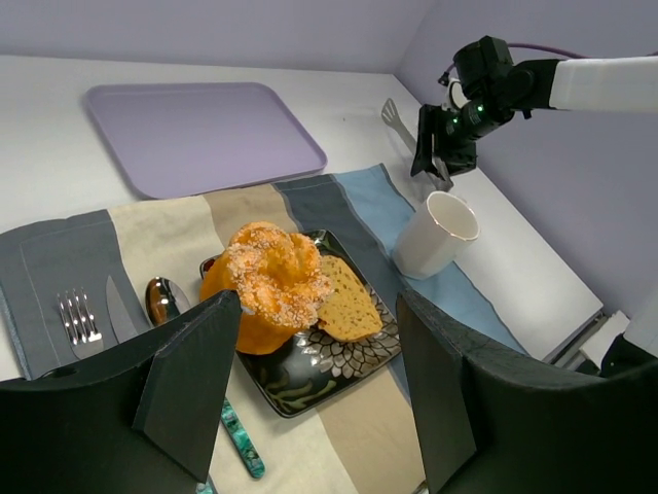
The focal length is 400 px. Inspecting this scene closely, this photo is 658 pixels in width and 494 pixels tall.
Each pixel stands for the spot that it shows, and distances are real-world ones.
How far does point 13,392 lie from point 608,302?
0.91m

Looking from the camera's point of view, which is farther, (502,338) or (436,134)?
(436,134)

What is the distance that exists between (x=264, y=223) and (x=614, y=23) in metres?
0.68

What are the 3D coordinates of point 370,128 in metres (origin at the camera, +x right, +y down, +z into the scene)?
(0.076, -0.245, 0.791)

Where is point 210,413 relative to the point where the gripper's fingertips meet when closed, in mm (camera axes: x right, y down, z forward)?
(-28, 29, -37)

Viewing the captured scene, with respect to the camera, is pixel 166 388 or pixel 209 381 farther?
pixel 209 381

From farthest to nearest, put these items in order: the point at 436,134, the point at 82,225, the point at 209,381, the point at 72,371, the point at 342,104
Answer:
the point at 342,104 > the point at 436,134 > the point at 82,225 > the point at 209,381 > the point at 72,371

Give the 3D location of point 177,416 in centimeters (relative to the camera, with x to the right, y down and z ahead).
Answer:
(-3.5, 3.7, 8.9)

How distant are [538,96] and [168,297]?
49.4 centimetres

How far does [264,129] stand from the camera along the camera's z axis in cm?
65.0

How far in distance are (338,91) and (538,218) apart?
0.49 metres

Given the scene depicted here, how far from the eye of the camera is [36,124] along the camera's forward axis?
0.48 meters

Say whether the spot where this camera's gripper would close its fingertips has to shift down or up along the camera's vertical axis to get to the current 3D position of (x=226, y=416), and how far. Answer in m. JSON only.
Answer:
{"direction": "down", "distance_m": 0.131}

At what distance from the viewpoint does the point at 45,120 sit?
0.49 meters

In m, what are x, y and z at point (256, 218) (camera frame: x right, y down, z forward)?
(-0.099, -0.045, 0.526)

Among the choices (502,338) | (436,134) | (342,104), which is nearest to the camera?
(502,338)

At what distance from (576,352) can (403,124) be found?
51.2cm

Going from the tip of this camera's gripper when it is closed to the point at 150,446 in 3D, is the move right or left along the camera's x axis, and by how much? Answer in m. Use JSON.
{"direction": "left", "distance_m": 0.029}

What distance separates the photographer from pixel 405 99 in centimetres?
93.4

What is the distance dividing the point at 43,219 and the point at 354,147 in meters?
0.48

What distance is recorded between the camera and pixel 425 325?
0.10 metres

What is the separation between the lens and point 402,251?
0.56m

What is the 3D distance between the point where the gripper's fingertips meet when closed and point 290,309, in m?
0.22

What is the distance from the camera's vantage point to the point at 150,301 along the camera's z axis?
0.39 meters

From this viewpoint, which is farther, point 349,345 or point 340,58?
point 340,58

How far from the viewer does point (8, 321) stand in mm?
339

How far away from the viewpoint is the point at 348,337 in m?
0.44
